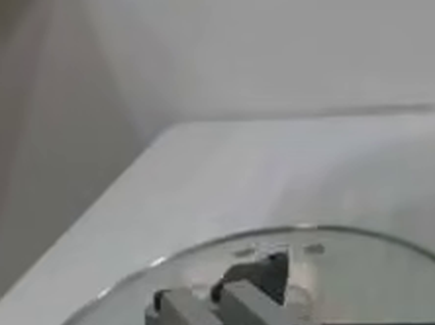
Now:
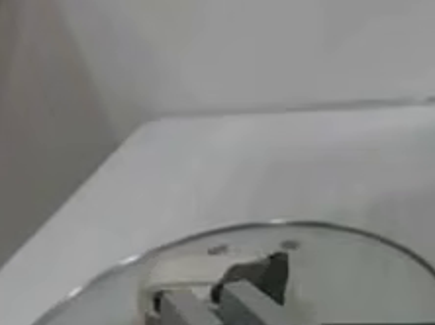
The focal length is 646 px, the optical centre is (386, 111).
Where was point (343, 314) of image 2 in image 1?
[363, 315]
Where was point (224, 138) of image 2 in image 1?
[248, 142]
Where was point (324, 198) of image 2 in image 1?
[348, 203]
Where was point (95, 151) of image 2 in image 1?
[120, 155]
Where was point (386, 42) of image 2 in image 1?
[410, 46]
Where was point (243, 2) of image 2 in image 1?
[268, 7]
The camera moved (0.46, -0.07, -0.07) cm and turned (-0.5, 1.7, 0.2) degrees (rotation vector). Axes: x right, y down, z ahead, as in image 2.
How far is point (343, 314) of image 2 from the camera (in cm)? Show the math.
In image 1: (363, 315)
Lens distortion: small
Without the rotation = (363, 315) rotated by (0.5, -1.7, -0.2) degrees = (345, 309)
Disparity in y = 309 - 314 = -5 px, too small to triangulate
Depth by eye ≈ 40.7 cm
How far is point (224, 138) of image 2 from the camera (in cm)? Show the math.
In image 1: (248, 142)
Lens distortion: small
Without the rotation = (248, 142) rotated by (0.5, -1.7, -0.2) degrees = (228, 137)
Disparity in x = 228 - 224 = 4 px, too small to triangulate
Depth by eye ≈ 67.5 cm
